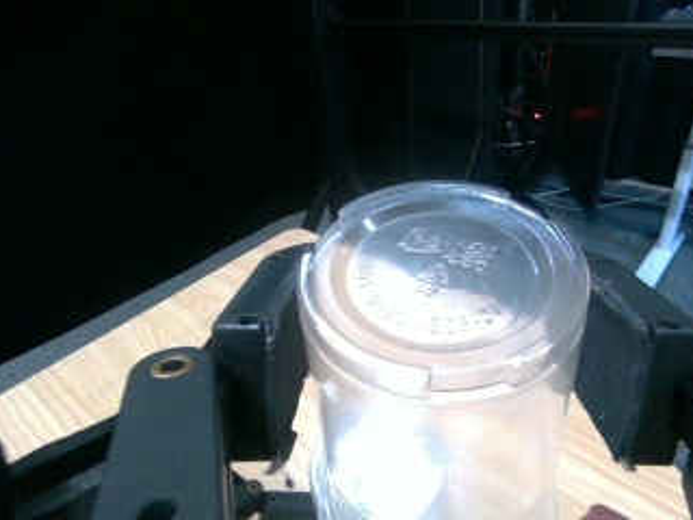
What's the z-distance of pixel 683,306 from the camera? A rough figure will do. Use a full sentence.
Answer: From where the picture was taken, pixel 683,306 is about 129 centimetres away.
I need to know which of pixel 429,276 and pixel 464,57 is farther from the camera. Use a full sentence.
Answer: Between pixel 429,276 and pixel 464,57, the one lying at greater depth is pixel 464,57.
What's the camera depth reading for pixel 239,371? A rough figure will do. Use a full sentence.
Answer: From the lens, pixel 239,371 is about 7 centimetres away.
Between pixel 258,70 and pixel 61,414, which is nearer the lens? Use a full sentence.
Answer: Of pixel 61,414 and pixel 258,70, the lower depth value goes to pixel 61,414.
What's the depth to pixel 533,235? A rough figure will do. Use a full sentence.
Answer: The camera sees pixel 533,235 at a depth of 9 centimetres.
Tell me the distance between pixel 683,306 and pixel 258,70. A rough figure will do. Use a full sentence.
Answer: The Euclidean distance from pixel 683,306 to pixel 258,70 measures 141 centimetres.
